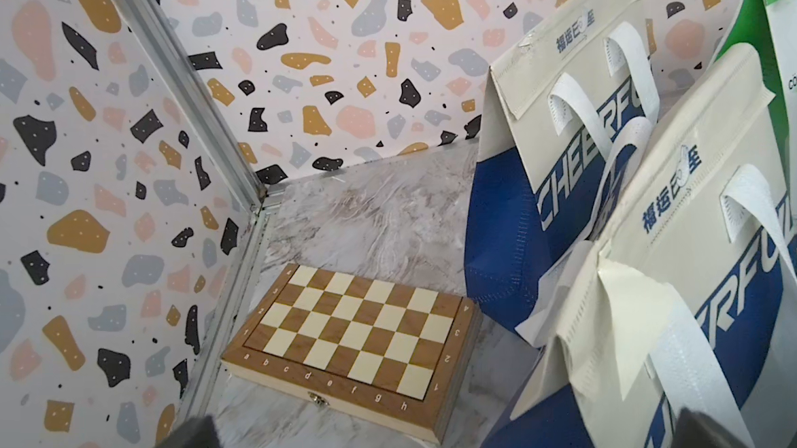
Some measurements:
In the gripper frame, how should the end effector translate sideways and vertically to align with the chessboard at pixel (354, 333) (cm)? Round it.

Move the gripper 9 centimetres to the left and 24 centimetres down.

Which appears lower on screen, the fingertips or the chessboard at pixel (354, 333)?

In the photo, the fingertips appear lower than the chessboard at pixel (354, 333).

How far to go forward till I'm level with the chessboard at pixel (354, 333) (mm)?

Roughly 270 millimetres.

